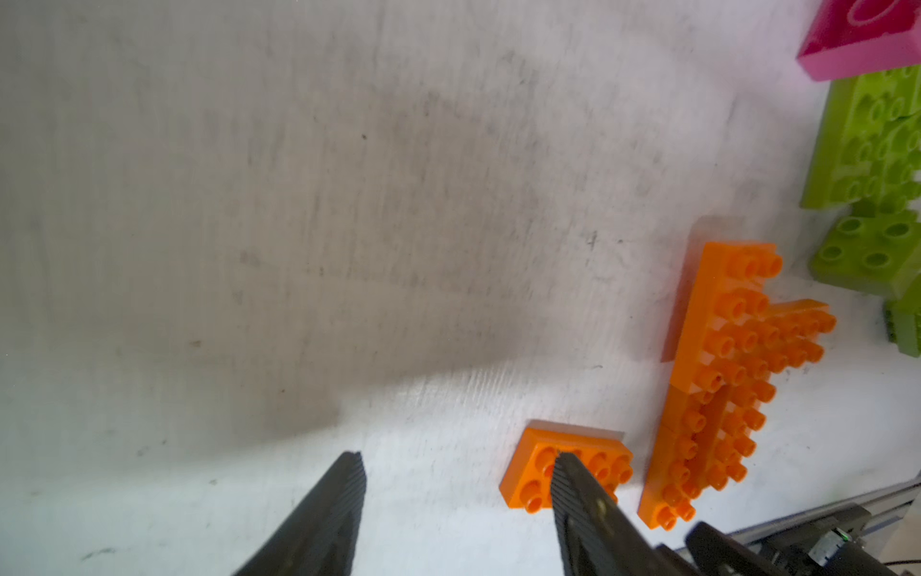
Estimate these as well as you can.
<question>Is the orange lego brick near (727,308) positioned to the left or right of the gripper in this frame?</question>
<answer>Right</answer>
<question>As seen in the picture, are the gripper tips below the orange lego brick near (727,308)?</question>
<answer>Yes</answer>
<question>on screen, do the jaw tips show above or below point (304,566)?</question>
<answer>Above</answer>
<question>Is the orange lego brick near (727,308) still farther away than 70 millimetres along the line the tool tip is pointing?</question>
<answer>No</answer>
